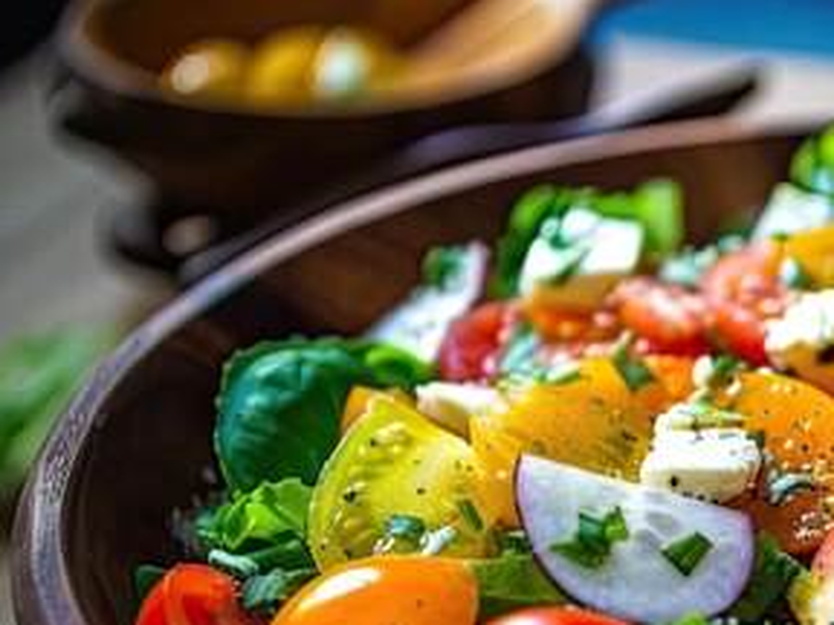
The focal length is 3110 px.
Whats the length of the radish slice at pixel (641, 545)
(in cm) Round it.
3 centimetres
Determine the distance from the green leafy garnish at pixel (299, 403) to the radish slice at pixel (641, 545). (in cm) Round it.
7 centimetres
